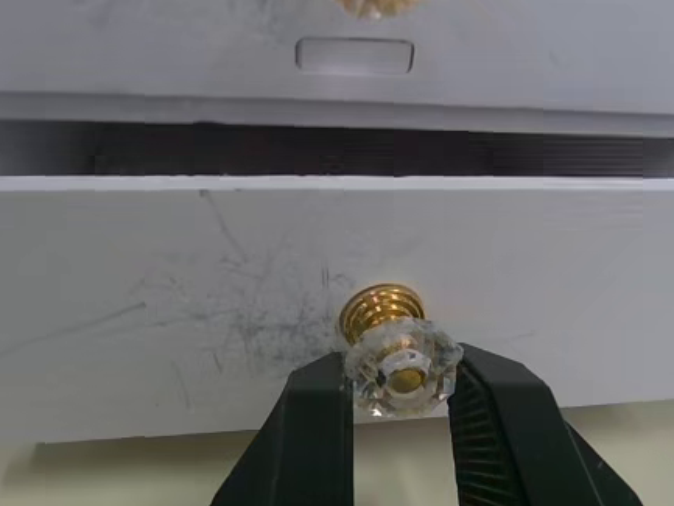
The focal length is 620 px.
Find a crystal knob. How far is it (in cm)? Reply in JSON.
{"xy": [400, 360], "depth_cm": 8.8}
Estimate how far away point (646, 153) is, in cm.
12.8
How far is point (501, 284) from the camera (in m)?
0.097
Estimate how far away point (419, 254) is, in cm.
9.2
